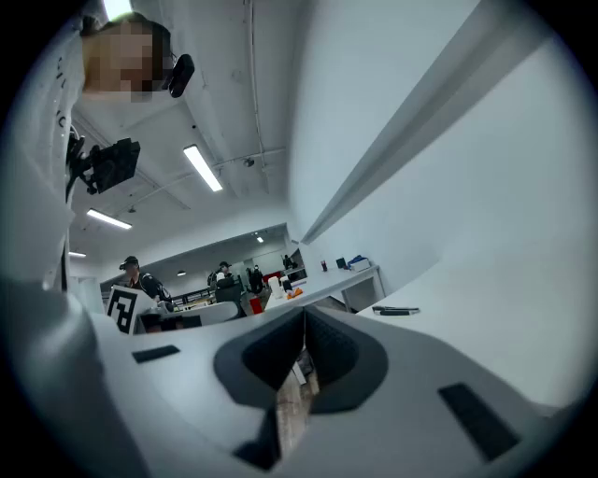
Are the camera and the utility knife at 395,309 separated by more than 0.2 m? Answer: Yes
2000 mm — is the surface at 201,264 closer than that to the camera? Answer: No
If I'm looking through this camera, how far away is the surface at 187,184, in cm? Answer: 267.3 cm
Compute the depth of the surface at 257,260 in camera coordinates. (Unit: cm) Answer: 447.8 cm
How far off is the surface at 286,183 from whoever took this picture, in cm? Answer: 328.3 cm
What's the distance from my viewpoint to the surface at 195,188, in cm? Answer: 291.2 cm
